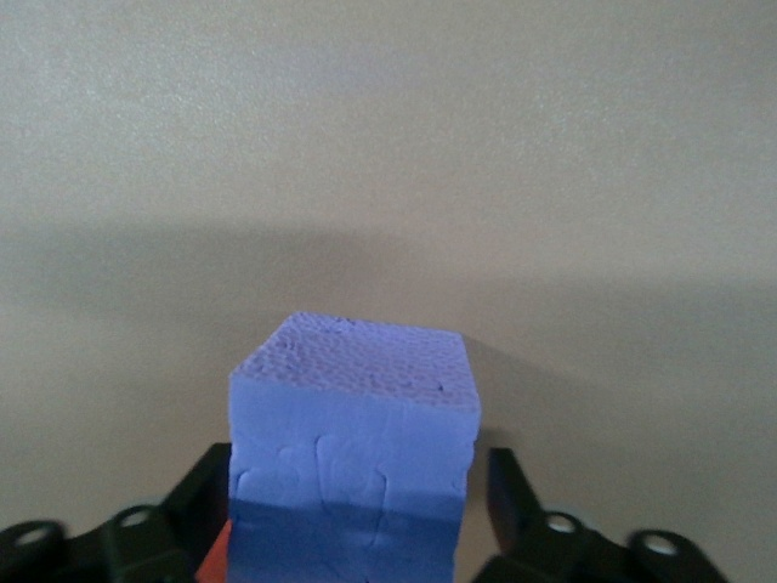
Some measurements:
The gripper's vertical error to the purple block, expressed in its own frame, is 0.042 m up.
